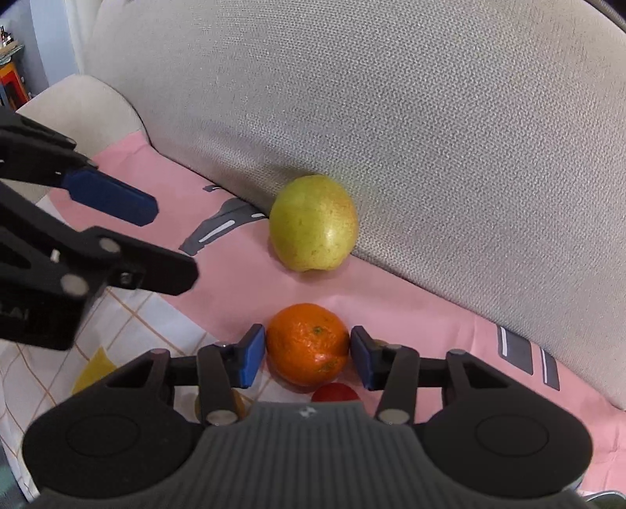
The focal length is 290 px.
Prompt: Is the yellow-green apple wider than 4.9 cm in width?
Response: Yes

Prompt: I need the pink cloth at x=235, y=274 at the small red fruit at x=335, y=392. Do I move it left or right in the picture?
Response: right

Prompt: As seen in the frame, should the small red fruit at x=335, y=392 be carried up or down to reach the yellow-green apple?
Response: up

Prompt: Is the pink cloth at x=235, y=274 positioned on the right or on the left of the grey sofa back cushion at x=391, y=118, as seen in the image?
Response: left

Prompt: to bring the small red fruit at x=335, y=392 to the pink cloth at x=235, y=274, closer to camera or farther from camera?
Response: farther

